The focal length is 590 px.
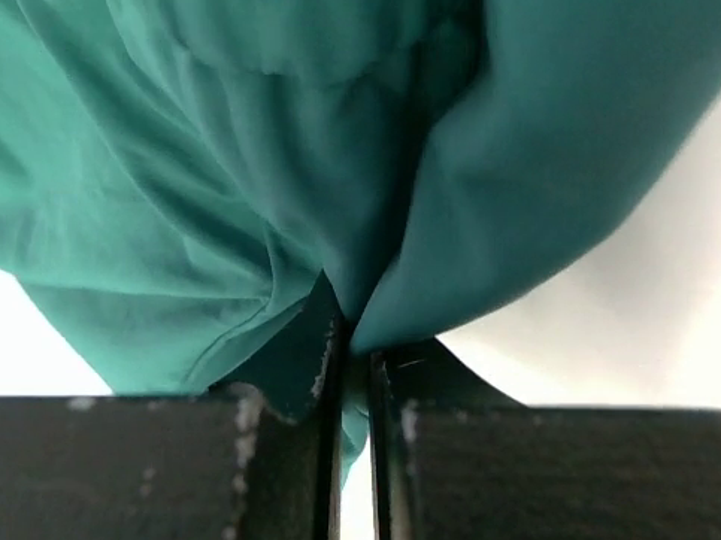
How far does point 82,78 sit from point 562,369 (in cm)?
15.6

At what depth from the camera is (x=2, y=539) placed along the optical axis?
0.099 feet

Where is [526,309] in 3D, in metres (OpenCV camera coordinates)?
(0.043, 0.010, 0.149)

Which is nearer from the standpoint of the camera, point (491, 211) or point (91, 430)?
point (91, 430)

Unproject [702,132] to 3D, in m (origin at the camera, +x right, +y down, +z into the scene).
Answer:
(0.066, -0.027, 0.110)

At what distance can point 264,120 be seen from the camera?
0.113 m

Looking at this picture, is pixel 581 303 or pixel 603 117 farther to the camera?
pixel 581 303

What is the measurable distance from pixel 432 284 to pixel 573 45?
0.146ft

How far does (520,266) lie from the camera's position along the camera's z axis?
0.103 m

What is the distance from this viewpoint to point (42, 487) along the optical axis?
3.2 centimetres

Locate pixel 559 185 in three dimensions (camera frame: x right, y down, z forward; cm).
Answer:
(3.3, -1.4, 9.6)

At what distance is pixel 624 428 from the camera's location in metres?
0.033

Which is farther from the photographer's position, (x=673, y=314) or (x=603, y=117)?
(x=673, y=314)

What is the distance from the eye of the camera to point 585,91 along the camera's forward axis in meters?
0.089

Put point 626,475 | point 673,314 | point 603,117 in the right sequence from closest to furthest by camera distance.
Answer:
point 626,475, point 603,117, point 673,314

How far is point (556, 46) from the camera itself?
87 millimetres

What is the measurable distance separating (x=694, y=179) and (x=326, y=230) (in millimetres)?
74

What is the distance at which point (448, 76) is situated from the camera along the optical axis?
109 millimetres

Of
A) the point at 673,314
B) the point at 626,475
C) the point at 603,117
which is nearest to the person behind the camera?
the point at 626,475

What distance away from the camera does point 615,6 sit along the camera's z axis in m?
0.082

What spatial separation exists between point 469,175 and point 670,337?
66mm

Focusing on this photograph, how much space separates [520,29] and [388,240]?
4.9cm
